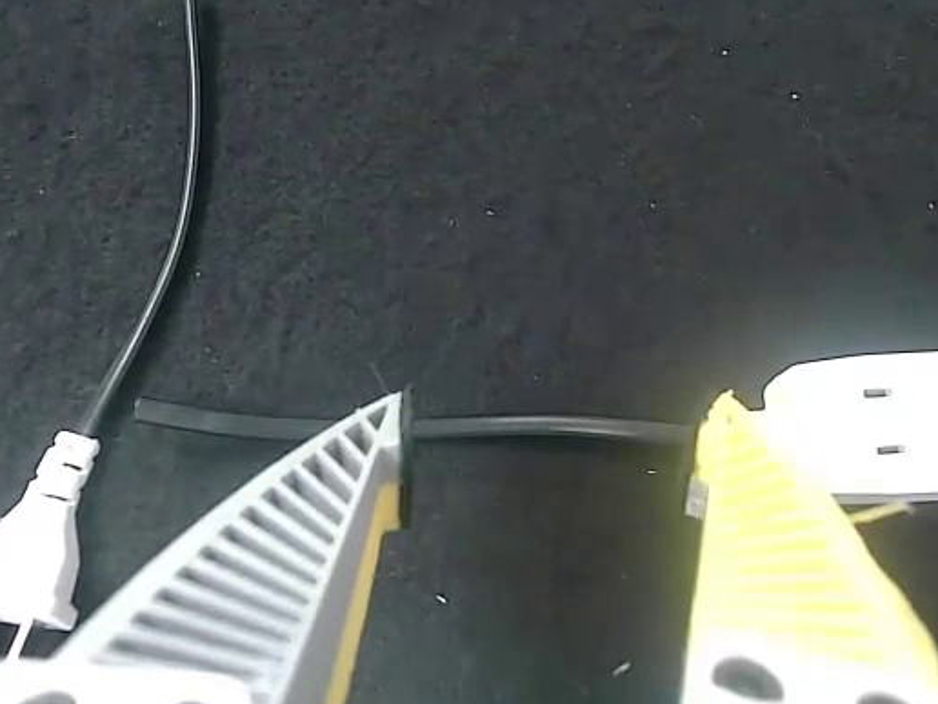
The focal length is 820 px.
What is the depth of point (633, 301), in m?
0.20
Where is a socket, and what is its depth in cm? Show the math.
Position in the image: (897, 428)
Opposite edges: (899, 354), (906, 501)
Span in pixels = √((906 - 899)² + (501 - 354)²) = 147 px
Actual span ≈ 3.0 cm
Depth = focal length · actual span / span in pixels = 820 · 3.0 / 147 = 16.7 cm
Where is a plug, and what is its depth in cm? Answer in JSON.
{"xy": [24, 548], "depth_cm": 16.4}
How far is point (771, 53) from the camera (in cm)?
23.5
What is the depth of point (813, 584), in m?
0.09
